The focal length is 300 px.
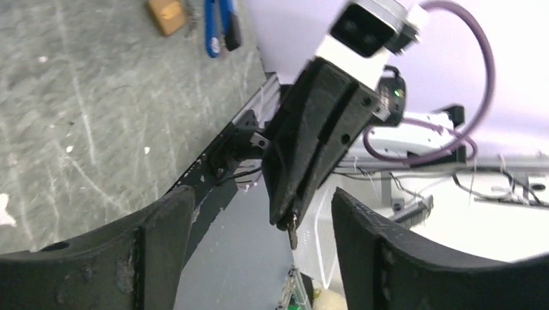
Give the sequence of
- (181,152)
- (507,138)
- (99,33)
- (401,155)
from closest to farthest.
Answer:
(99,33)
(181,152)
(401,155)
(507,138)

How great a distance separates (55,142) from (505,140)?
895 millimetres

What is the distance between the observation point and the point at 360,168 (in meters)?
0.925

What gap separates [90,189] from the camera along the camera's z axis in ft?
1.149

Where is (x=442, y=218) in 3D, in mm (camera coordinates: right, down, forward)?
(588, 224, 1052)

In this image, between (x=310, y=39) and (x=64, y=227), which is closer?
(x=64, y=227)

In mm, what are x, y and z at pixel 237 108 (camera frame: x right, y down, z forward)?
(-80, -101, 653)

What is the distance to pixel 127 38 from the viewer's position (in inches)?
15.81

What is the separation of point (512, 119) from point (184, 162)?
73.4 centimetres

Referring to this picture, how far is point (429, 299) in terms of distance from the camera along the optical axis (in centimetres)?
5.7

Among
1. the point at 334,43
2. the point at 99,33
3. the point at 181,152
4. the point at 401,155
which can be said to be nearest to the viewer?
the point at 334,43

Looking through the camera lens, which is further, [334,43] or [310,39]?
[310,39]

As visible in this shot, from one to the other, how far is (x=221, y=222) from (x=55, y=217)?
304 millimetres

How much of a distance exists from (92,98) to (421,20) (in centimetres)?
35.1

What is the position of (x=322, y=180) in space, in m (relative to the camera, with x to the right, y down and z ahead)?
(0.037, 0.020, 0.229)

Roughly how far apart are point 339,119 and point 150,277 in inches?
6.79

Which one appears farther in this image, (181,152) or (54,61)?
(181,152)

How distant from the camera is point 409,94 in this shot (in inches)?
28.92

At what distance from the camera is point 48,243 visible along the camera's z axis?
1.015 feet

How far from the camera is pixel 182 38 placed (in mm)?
499

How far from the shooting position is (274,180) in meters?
0.237

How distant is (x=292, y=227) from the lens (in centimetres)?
20.4

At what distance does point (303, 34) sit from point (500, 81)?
1.480ft
